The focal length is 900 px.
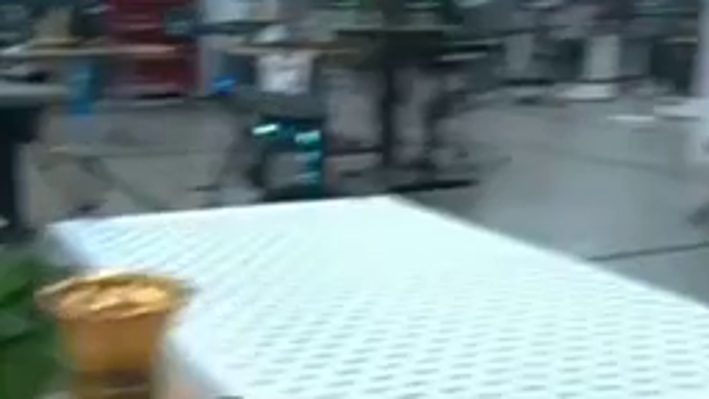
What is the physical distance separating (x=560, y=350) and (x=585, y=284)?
0.09m

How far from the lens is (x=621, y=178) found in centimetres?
575.1

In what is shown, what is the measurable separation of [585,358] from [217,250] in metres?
0.19

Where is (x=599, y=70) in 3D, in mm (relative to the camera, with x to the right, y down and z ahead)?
(1331, -705, 5552)

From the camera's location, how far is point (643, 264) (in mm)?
4064

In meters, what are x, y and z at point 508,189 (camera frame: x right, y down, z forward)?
(0.832, -0.042, 5.403)

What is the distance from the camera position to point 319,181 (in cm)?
429.4

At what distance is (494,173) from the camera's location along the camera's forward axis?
556.8 cm

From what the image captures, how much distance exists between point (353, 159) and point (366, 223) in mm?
4697

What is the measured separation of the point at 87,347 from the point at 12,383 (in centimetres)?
22.0

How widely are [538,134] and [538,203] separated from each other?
722 mm

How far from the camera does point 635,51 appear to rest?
218.33 inches

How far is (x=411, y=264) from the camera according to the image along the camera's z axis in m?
0.44

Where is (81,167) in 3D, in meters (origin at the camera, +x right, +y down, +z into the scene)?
(-1.603, -0.197, 5.191)

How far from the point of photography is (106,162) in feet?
17.34

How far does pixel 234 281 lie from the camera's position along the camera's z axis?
396 mm

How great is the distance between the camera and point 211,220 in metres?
0.51
